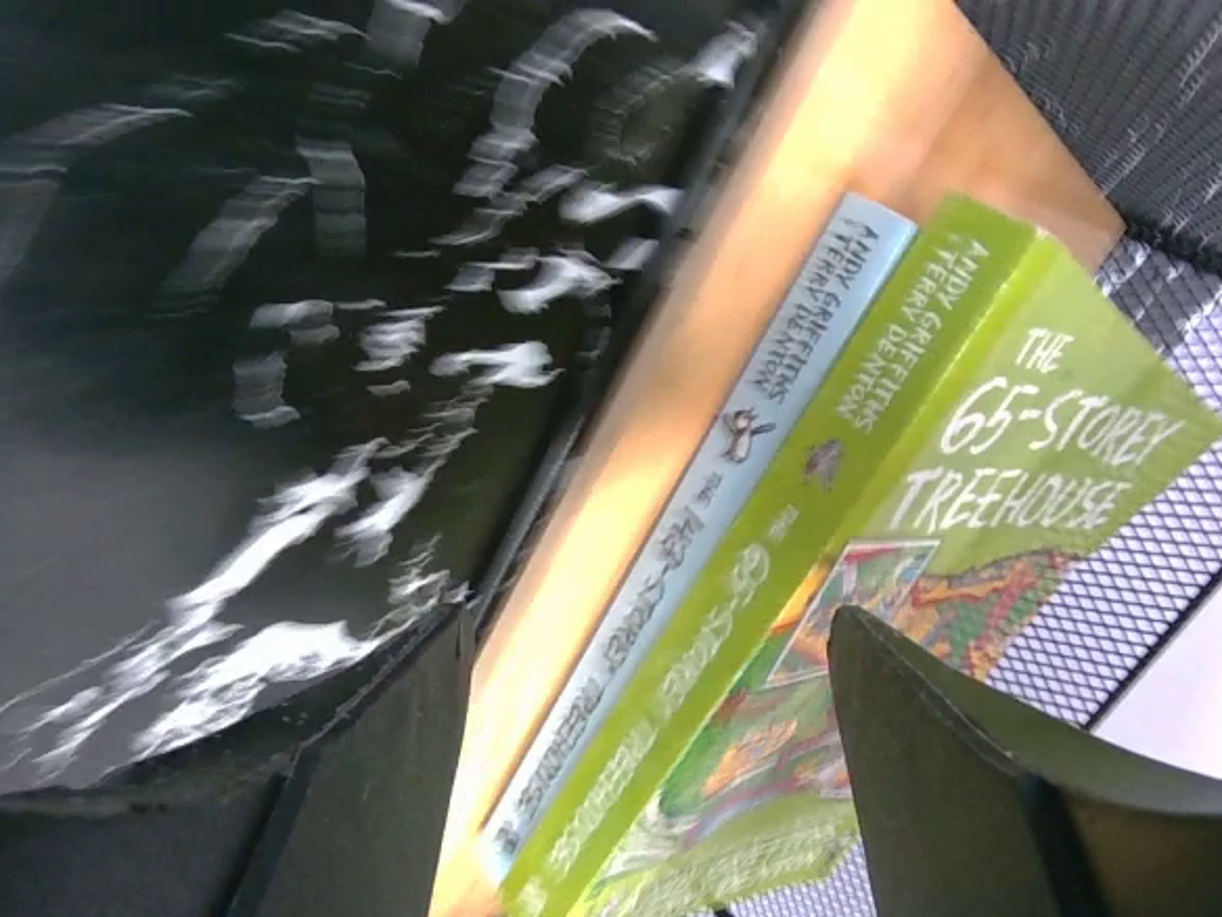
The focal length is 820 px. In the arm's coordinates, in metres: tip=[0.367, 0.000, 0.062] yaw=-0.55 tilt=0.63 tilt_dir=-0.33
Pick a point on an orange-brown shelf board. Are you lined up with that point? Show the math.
Orange-brown shelf board: at (890, 105)
Where the gripper would land if lowered vertically: (509, 467)
Error right in the picture: about 0.084 m
Error up in the picture: about 0.066 m
Picture right, in the arm's axes = (cos(yaw), sin(yaw)) = (cos(-0.55), sin(-0.55)) = (0.853, -0.523)
Picture up, in the arm's axes = (-sin(yaw), cos(yaw)) = (0.523, 0.853)
Move = error right * picture right + error up * picture up = 0.084 * (0.853, -0.523) + 0.066 * (0.523, 0.853) = (0.106, 0.012) m
Goal = tip + move = (0.367, 0.000) + (0.106, 0.012) = (0.473, 0.012) m
Length of the move = sqrt(0.106^2 + 0.012^2) = 0.107 m
Lined up (within 0.02 m)? 0.107 >= 0.02, so no
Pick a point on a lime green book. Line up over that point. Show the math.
Lime green book: at (992, 423)
Where the gripper would land if lowered vertically: (509, 467)
Error right in the picture: about 0.080 m
Error up in the picture: about 0.014 m
Picture right, in the arm's axes = (cos(yaw), sin(yaw)) = (cos(-0.55), sin(-0.55)) = (0.853, -0.523)
Picture up, in the arm's axes = (-sin(yaw), cos(yaw)) = (0.523, 0.853)
Move = error right * picture right + error up * picture up = 0.080 * (0.853, -0.523) + 0.014 * (0.523, 0.853) = (0.076, -0.030) m
Goal = tip + move = (0.367, 0.000) + (0.076, -0.030) = (0.443, -0.030) m
Length of the move = sqrt(0.076^2 + (-0.030)^2) = 0.082 m
Lined up before the move (within 0.02 m)? 0.082 >= 0.02, so no
